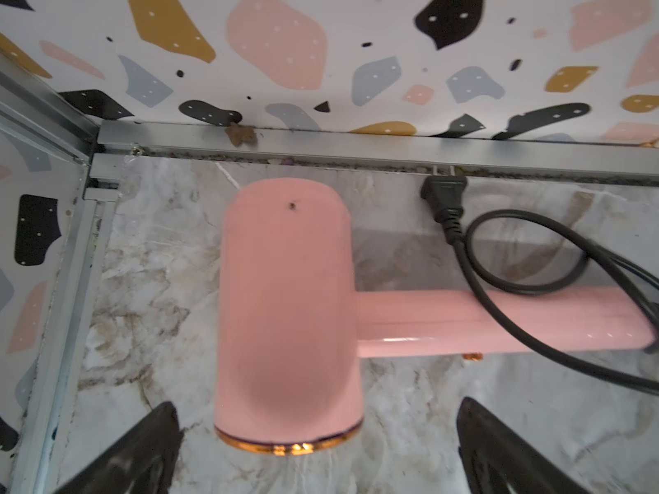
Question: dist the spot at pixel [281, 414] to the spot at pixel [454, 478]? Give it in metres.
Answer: 0.123 metres

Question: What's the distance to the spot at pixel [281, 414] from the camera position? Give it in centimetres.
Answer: 12.2 centimetres

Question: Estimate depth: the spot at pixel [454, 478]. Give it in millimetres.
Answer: 166 millimetres

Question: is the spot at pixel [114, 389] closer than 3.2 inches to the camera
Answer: no

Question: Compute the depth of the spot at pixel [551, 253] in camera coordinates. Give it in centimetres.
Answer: 19.5 centimetres

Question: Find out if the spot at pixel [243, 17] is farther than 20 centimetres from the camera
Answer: no

